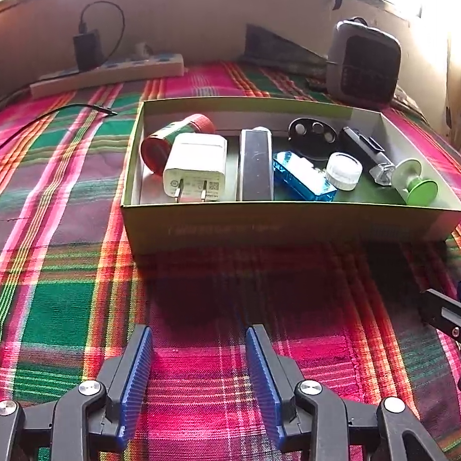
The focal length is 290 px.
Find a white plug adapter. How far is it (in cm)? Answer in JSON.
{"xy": [195, 166], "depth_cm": 14.4}
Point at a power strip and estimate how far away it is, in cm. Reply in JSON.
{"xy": [109, 75], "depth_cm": 36.6}
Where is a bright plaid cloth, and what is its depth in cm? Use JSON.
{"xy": [10, 268], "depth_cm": 15.3}
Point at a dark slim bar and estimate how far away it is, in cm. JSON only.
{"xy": [255, 163], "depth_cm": 17.1}
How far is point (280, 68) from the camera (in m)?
0.43
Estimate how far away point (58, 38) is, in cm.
37.6
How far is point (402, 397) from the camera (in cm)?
10.3
